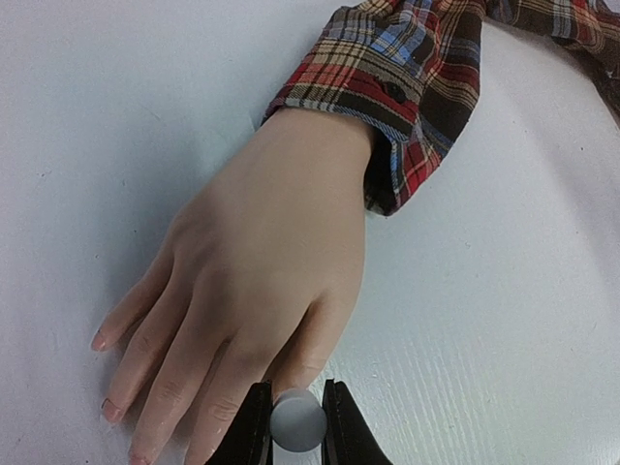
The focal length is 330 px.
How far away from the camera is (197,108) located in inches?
7.13

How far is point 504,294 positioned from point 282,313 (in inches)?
5.40

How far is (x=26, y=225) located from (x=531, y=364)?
312mm

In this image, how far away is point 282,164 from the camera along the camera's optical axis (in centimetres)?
13.4

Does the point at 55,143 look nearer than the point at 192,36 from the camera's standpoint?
Yes

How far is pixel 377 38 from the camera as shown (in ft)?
0.50

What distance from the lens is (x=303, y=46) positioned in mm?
210

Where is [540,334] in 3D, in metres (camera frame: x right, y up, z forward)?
(0.152, -0.069, 0.164)

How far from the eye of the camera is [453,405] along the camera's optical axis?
0.14m

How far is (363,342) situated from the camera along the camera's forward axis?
15.1cm

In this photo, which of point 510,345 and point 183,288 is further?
point 510,345

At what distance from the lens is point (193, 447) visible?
110mm

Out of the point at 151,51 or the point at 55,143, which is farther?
the point at 151,51

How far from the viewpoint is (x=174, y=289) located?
12.3 cm

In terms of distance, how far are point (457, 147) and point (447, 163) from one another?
0.71 inches

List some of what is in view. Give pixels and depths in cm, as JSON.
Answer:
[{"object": "round white cap", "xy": [297, 418], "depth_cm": 7.0}]

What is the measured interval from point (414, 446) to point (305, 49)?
252 millimetres

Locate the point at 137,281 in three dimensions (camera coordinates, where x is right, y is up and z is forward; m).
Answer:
(-0.080, -0.027, 0.145)
